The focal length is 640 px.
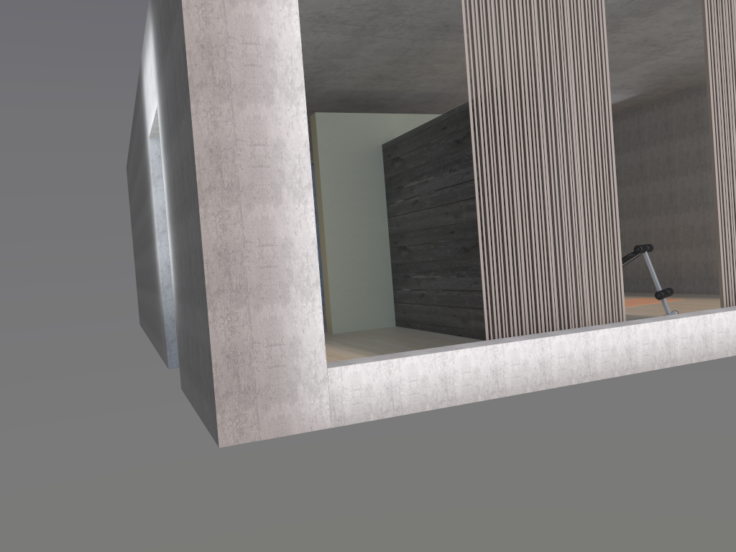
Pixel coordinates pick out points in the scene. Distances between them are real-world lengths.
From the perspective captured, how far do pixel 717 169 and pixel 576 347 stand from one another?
1.93m

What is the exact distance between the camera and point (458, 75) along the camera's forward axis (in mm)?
7041

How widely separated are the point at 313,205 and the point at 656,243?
294 inches

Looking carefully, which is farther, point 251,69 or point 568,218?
point 568,218

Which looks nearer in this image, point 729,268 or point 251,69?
point 251,69

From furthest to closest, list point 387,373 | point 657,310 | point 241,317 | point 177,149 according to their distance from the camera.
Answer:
point 657,310 → point 177,149 → point 387,373 → point 241,317

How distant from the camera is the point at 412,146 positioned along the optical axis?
678 cm

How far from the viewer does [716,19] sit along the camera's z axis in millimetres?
4645

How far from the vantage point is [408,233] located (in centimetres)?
703

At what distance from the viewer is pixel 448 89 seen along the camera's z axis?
762 centimetres

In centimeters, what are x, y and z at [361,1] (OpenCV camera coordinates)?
(-5, -208, 483)

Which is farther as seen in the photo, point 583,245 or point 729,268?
point 729,268

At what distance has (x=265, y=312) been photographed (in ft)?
10.4

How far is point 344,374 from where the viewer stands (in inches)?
131

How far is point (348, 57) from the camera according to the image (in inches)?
241

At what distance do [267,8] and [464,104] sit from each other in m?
2.91

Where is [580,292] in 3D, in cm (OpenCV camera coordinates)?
(139, 11, 417)

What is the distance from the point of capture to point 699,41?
21.3 feet

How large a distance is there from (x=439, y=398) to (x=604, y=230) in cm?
169

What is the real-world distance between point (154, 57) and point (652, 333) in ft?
12.8

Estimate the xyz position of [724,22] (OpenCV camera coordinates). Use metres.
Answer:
(2.62, -1.86, 4.68)

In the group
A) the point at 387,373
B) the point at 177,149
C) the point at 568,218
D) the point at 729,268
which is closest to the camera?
the point at 387,373

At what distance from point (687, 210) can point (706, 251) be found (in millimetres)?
624
